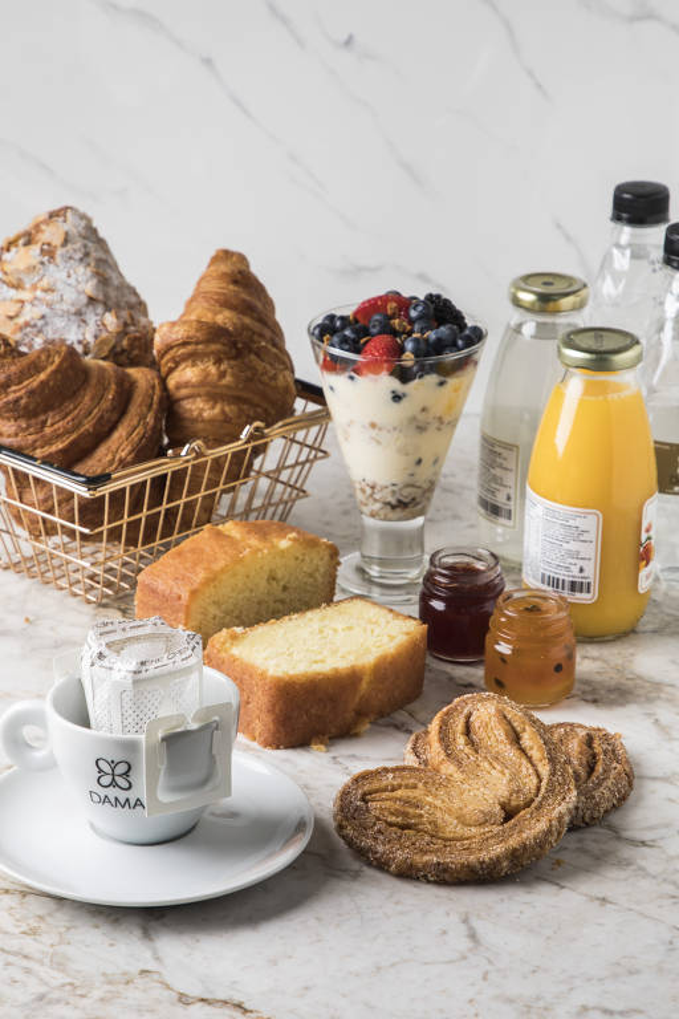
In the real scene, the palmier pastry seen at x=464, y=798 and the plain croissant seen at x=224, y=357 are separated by 12.7 inches, point to point.
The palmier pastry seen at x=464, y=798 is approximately 3.9 inches in width.
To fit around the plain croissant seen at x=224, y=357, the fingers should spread 2.9 inches.
